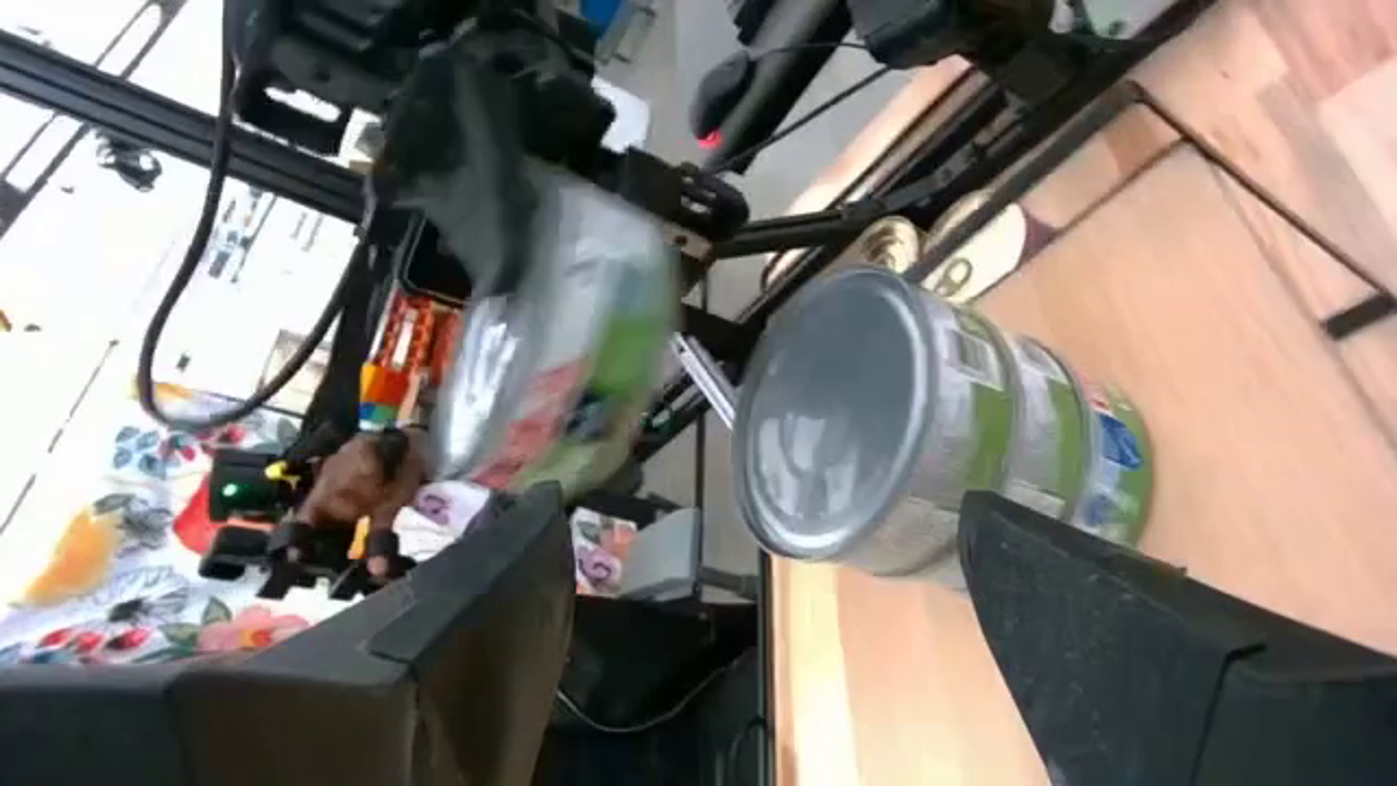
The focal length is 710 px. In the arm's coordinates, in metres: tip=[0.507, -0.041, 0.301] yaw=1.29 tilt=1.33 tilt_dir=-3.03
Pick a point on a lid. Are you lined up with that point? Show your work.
Lid: at (837, 383)
Where the gripper would land if lowered vertically: (1278, 705)
Error right in the picture ≈ -0.025 m
Error up in the picture ≈ 0.074 m
Picture right, in the arm's axes = (cos(yaw), sin(yaw)) = (cos(1.29), sin(1.29)) = (0.277, 0.961)
Picture up, in the arm's axes = (-sin(yaw), cos(yaw)) = (-0.961, 0.277)
Move = error right × picture right + error up × picture up = -0.025 × (0.277, 0.961) + 0.074 × (-0.961, 0.277) = (-0.078, -0.004) m
Target = tip + move = (0.507, -0.041) + (-0.078, -0.004) = (0.429, -0.045) m
Length of the move = √((-0.078)² + (-0.004)²) = 0.078 m
Lined up (within 0.02 m)? 0.078 ≥ 0.02, so no
